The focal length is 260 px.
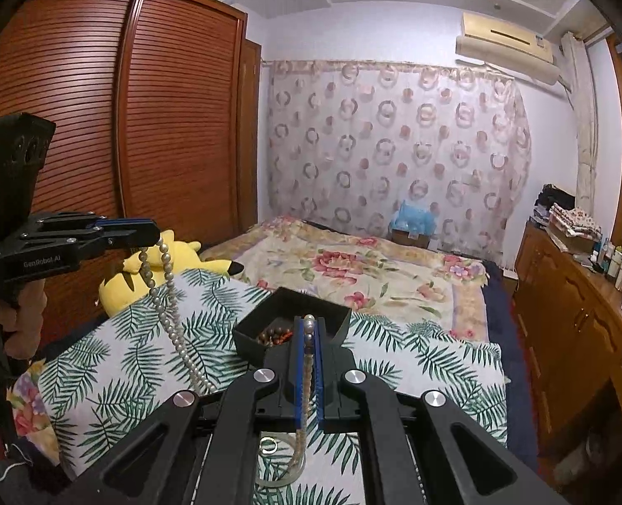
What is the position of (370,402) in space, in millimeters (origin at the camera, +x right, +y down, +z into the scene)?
(17, 43, 64)

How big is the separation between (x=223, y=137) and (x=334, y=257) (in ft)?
2.955

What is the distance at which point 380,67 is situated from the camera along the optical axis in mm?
1642

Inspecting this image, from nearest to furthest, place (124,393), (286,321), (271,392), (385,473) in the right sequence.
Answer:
(385,473) < (271,392) < (124,393) < (286,321)

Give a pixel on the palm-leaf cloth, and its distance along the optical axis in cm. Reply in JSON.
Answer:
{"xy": [414, 356], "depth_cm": 35.4}

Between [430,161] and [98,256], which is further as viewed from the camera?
[430,161]

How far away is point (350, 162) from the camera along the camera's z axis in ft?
6.781

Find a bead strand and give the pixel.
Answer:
[306, 381]

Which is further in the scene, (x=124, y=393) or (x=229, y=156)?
(x=229, y=156)

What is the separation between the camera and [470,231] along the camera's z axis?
179.2 cm

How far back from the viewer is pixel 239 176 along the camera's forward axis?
4.820ft

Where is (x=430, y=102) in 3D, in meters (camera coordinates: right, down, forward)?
(0.939, -1.190, 1.604)

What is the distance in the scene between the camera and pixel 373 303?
962mm

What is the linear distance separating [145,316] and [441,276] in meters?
1.237

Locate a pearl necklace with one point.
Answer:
(173, 311)

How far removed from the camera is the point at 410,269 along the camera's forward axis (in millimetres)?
1219

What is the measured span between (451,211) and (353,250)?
105.7 cm

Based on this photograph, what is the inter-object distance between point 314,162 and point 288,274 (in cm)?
139.6

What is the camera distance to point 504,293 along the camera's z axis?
1.021 meters

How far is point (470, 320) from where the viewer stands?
33.62 inches
